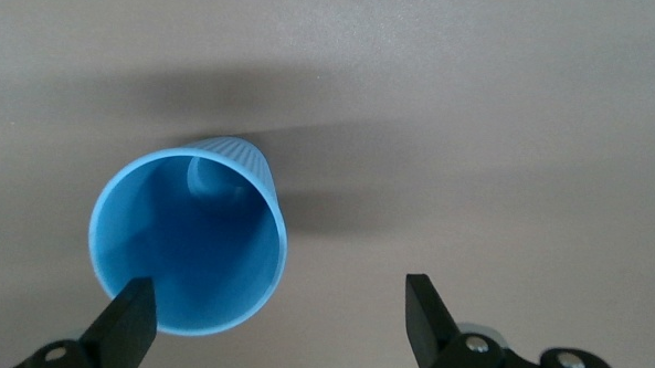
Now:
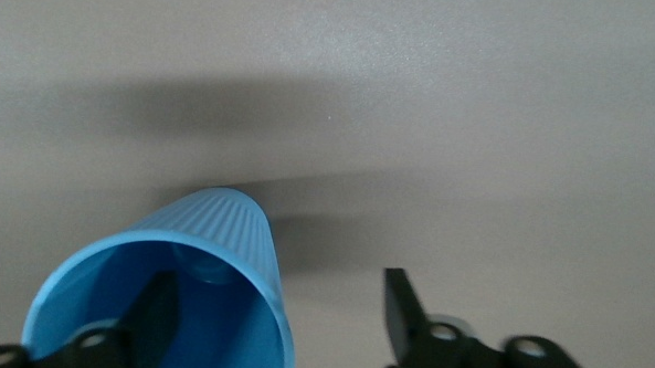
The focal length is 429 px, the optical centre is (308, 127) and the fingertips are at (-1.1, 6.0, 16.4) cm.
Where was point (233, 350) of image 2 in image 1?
[244, 256]
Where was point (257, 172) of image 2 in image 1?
[261, 125]
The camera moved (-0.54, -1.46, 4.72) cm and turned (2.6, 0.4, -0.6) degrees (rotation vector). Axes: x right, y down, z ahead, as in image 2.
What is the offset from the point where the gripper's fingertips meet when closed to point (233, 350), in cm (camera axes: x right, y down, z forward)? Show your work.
In image 1: (244, 256)
Lens distortion: small
Corrected for the turn = (244, 256) rotated by (-2.6, -0.4, 0.6) degrees = (238, 277)
Parallax in y = 277 - 350 = -73 px
Pixels from centre = 277 - 127 = 150 px
Depth = (focal length × move down - pixels from centre × move ahead) / parallax = (429 × (-1.46) - 150 × 4.72) / (-73) = (-626.34 - 708) / (-73) = -1334.34 / (-73) = 18.3 cm
Right of the camera = (x - centre x) × depth / focal length = (233 - 308) × 18.3 / 429 = -3.2 cm
Down from the camera = (y - centre y) × depth / focal length = (350 - 127) × 18.3 / 429 = 9.5 cm
Offset = (right, down, depth) - fingertips = (-3.2, 9.5, 18.3) - (-1.1, 6.0, 16.4) = (-2.1, 3.5, 1.9) cm
Is that point where the fingertips would close? no
